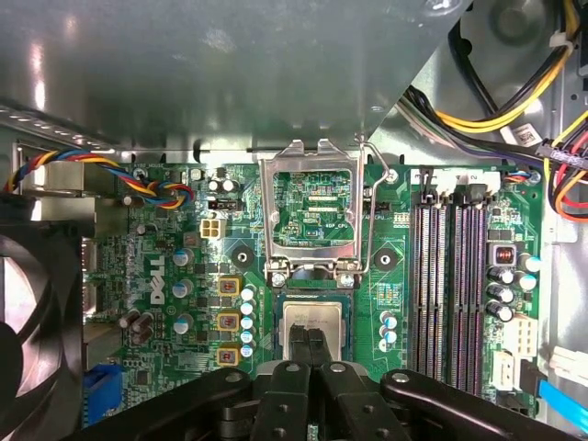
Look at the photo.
Operator: I want to know how far point column 277, row 302 is from the camera.
Robot: The depth is 0.190 m.
Operator: Distance of point column 291, row 258 from the lens?
Robot: About 0.186 m.
Operator: What's the difference between how far point column 201, row 184 is and how far point column 40, row 420 is from the camera?
Robot: Close to 0.059 m.
Operator: What's the as-the-crow-flies distance from point column 277, row 302 to point column 108, row 356?
Robot: Approximately 0.098 m.
Operator: depth from camera for point column 108, row 356
Robot: It's about 0.196 m away.
Operator: Compare the depth of point column 54, row 299 and point column 114, row 301; which is closer to the camera?
Robot: Point column 54, row 299 is in front.
Operator: What distance separates point column 114, row 301 from point column 291, row 258?
Robot: 0.100 m
